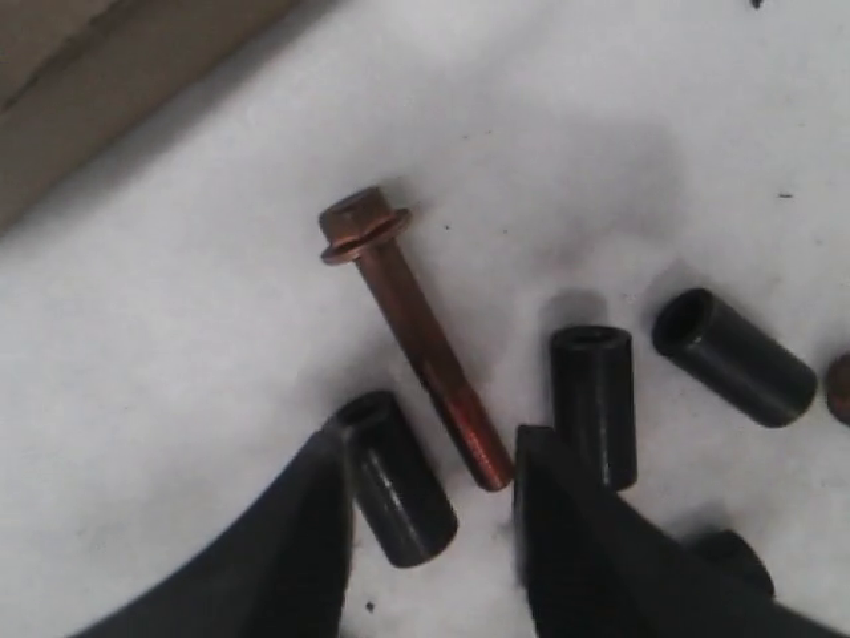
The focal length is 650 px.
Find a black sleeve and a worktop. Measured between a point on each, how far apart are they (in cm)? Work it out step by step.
Black sleeve: at (395, 491), depth ≈ 13.6 cm
Worktop: at (174, 400), depth ≈ 13.7 cm
Gap across the image ≈ 5.0 cm
Depth gap = 13.7 - 13.6 = 0.1 cm
Distance = √(gap across the image² + depth gap²) = √(5.0² + 0.1²) = 5.0 cm
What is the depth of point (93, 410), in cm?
13.5
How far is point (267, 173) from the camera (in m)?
0.132
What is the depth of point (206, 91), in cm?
12.8
